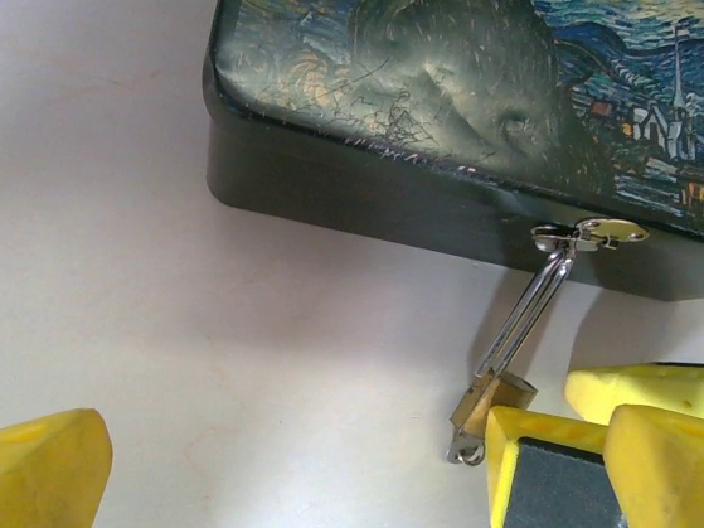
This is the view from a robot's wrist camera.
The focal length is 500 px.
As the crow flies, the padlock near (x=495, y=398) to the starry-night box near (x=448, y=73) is 12.6 centimeters.
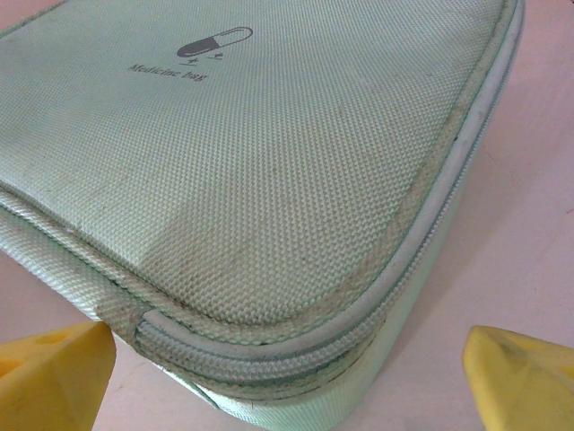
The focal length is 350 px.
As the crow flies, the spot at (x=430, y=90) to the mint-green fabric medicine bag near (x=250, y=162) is 6.3 centimeters.
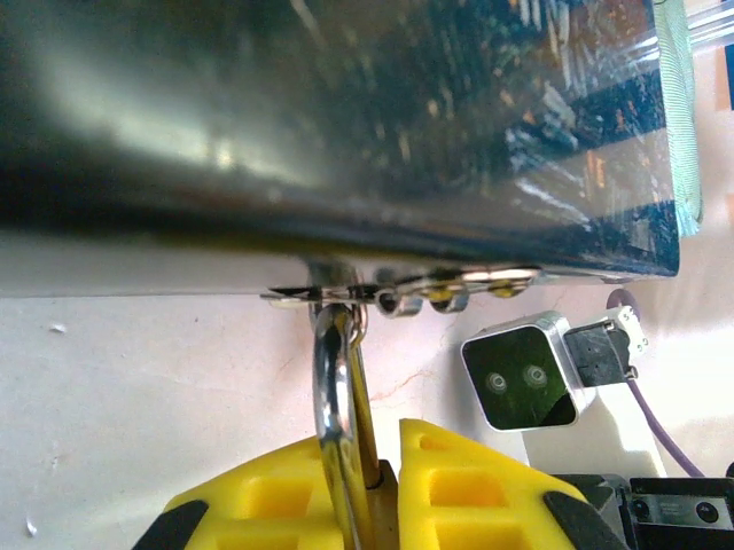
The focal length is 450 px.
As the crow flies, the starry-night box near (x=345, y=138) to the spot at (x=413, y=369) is 14.9 centimeters.
